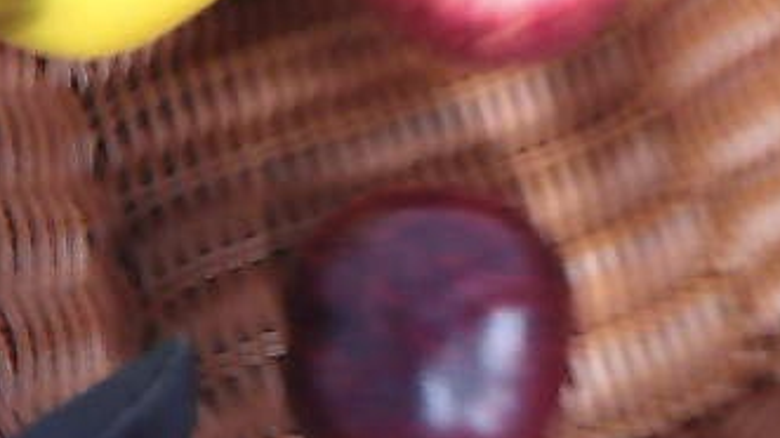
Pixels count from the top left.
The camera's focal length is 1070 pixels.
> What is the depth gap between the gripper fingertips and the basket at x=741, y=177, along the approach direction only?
4.9 in
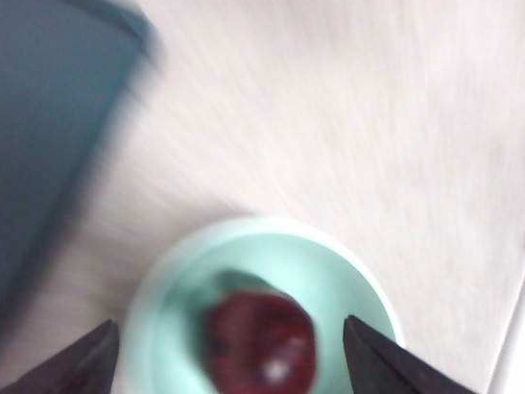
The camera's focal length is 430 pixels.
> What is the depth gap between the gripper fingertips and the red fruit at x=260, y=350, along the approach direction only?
2.2 in
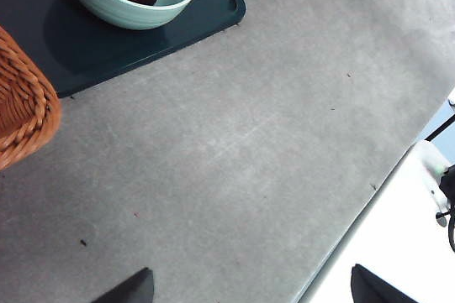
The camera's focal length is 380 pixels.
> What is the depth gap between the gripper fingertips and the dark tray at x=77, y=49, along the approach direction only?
9.6 in
